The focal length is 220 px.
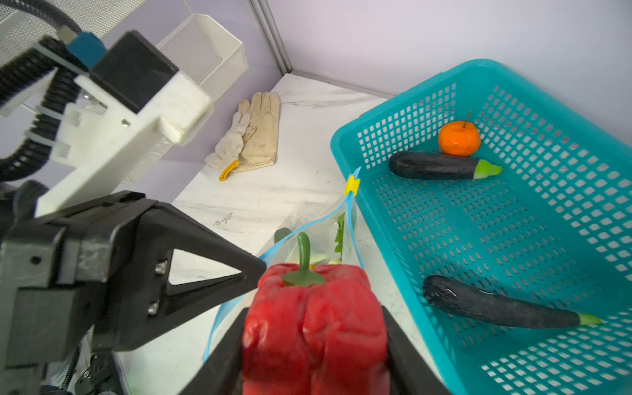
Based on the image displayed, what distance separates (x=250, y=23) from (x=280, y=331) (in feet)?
2.29

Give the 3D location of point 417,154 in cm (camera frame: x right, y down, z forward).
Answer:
(17.1, -5.5, 35.9)

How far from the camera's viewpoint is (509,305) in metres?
0.25

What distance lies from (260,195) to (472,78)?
41.8cm

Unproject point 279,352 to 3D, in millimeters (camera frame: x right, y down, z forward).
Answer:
(-10, 47, 68)

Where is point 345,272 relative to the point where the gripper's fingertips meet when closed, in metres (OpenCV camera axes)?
(0.015, -0.018, 0.000)

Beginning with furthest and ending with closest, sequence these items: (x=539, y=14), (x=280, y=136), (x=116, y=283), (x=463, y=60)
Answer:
(x=280, y=136) → (x=463, y=60) → (x=539, y=14) → (x=116, y=283)

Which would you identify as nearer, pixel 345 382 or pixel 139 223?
pixel 345 382

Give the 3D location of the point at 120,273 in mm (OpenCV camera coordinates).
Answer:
(-93, 37, 107)

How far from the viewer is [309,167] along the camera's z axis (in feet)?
1.56

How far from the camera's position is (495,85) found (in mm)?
313

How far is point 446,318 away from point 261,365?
1.009ft

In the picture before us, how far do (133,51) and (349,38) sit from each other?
0.48 m

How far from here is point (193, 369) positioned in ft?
1.18

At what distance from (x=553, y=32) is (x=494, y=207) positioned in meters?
0.22

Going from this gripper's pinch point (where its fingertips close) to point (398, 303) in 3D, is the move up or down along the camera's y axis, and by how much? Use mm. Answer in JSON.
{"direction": "down", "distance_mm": 98}

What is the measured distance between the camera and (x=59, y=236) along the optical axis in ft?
0.26

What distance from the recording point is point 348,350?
67mm

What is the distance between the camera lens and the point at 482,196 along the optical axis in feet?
1.11

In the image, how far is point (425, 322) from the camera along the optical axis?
20.9 centimetres

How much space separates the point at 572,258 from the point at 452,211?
0.14 meters

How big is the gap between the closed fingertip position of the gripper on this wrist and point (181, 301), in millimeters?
87

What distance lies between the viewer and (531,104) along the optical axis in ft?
0.92

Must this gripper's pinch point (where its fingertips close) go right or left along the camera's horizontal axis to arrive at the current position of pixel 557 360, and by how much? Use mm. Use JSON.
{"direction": "right", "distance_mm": 238}

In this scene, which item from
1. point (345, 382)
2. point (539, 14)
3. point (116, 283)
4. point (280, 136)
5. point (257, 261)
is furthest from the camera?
point (280, 136)

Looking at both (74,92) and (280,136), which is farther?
(280,136)
